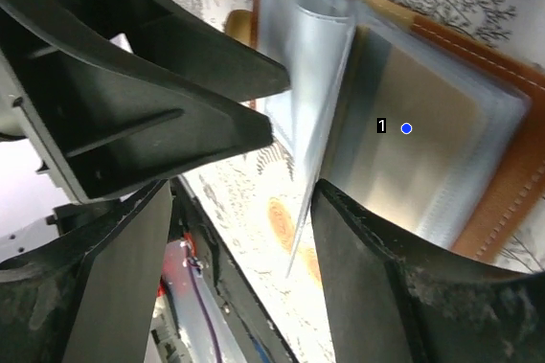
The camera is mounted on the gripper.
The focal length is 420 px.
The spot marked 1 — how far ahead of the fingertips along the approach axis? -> 0.9 cm
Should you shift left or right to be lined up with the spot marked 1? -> right
